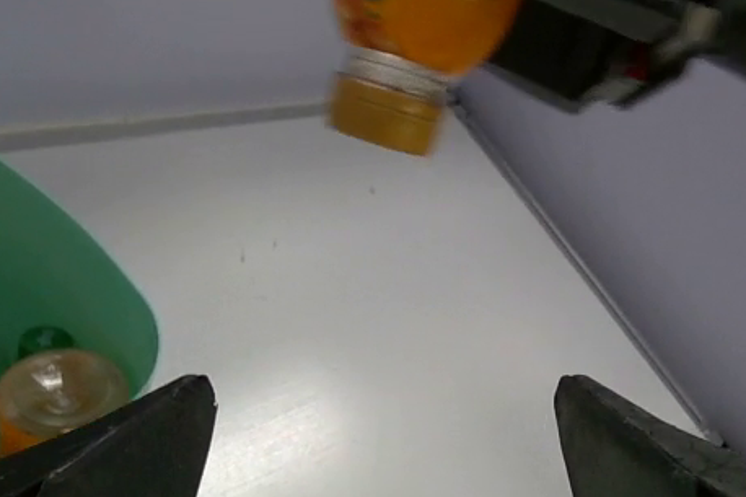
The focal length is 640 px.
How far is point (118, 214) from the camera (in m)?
0.654
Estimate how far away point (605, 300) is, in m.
0.910
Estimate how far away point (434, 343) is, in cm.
73.4
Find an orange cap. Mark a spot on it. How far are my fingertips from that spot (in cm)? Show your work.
Where the fingertips would meet: pixel (381, 386), depth ≈ 14.9 cm
Orange cap: pixel (386, 116), depth ≈ 21.0 cm
Forward = object depth - fingertip depth = 21.0 - 14.9 = 6.1 cm
Right of the fingertips ≈ -0.1 cm
Down from the fingertips ≈ -8.2 cm
Total distance = sqrt(forward^2 + right^2 + down^2) = sqrt(6.1^2 + (-0.1)^2 + (-8.2)^2) = 10.2 cm
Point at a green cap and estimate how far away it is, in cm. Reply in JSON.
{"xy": [44, 341], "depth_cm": 39.0}
